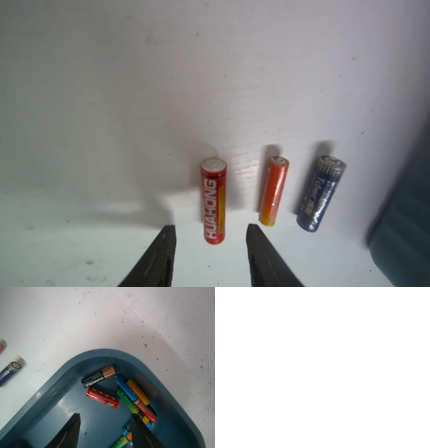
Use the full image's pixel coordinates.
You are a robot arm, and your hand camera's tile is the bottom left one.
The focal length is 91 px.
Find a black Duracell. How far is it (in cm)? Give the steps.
Pixel: (99, 376)
Opposite edges: (81, 383), (114, 369)
Size in pixels = √((114 − 81)² + (383 − 369)²) = 36 px
Real size ≈ 5.0 cm
Depth = focal length × real size ÷ size in pixels = 91 × 5.0 ÷ 36 = 12.6 cm
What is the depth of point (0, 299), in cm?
11.8
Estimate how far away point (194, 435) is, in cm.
7.9
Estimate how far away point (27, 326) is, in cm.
12.3
